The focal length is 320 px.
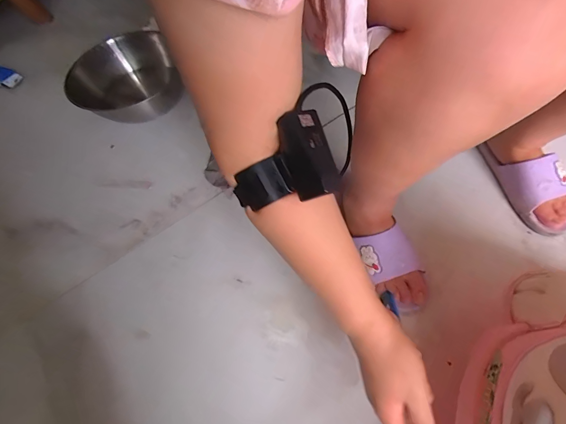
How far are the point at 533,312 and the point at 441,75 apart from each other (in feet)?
1.018

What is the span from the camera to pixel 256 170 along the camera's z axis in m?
0.264

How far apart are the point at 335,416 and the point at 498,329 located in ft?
0.762

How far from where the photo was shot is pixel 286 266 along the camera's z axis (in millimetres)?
528

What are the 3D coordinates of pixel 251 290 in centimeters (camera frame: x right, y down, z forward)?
(-4.6, 12.3, 51.9)

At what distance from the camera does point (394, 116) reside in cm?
21.7

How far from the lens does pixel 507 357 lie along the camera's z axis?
0.994ft

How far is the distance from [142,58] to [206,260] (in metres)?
0.492

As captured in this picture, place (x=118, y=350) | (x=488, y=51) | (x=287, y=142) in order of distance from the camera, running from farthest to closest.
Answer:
(x=118, y=350), (x=287, y=142), (x=488, y=51)

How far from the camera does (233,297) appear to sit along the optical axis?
0.517 metres

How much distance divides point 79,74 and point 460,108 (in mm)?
728

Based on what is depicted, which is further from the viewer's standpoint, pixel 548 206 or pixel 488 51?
pixel 548 206

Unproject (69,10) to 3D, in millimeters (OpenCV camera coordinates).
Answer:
(-590, -567, 926)

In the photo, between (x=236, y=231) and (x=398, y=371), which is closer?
(x=398, y=371)

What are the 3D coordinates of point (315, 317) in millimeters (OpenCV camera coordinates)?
(52, 160, 494)

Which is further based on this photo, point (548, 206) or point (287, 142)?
point (548, 206)

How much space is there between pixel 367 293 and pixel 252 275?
11.15 inches

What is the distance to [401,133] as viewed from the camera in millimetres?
223

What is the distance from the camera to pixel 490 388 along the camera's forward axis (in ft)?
0.981

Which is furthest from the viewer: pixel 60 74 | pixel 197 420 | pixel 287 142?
pixel 60 74

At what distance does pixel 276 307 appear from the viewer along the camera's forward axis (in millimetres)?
504

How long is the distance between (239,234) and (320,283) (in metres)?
0.305

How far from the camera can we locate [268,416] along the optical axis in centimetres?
43.2
